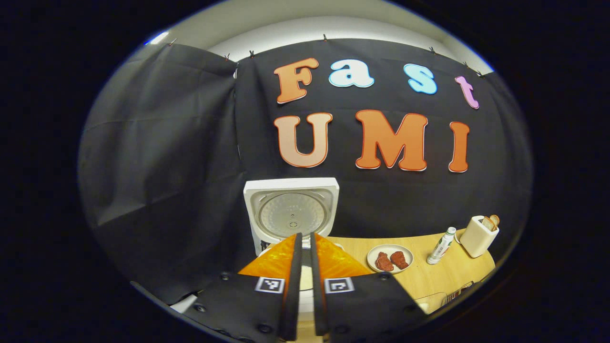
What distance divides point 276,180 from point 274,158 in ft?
1.83

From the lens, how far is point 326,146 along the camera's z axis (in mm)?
732

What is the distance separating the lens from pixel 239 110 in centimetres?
87.5

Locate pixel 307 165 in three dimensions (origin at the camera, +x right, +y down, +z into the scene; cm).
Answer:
(1.7, -5.4, 80.2)

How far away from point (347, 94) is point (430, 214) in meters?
0.79

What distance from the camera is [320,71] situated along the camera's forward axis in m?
0.66

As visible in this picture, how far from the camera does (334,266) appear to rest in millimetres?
81

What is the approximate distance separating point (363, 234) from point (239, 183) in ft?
2.75

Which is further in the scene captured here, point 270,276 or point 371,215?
point 371,215

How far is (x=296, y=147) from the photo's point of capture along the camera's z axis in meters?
0.81

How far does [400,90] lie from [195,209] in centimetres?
121.2

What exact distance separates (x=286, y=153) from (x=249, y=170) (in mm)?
319

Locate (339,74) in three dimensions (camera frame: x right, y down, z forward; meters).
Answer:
(0.183, -0.589, 0.621)

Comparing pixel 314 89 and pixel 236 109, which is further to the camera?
pixel 236 109

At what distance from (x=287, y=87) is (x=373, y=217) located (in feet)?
3.07

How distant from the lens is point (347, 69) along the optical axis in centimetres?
59.7

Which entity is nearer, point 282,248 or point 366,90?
point 282,248

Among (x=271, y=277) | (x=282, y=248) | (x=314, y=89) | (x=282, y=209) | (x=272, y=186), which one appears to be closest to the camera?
(x=271, y=277)

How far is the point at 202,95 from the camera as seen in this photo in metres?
0.61

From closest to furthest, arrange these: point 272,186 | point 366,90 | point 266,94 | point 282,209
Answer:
point 272,186
point 282,209
point 366,90
point 266,94

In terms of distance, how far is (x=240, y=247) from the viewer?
92.2 centimetres

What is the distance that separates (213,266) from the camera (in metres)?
0.66

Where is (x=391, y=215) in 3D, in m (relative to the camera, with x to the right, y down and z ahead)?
(0.426, 0.229, 0.635)
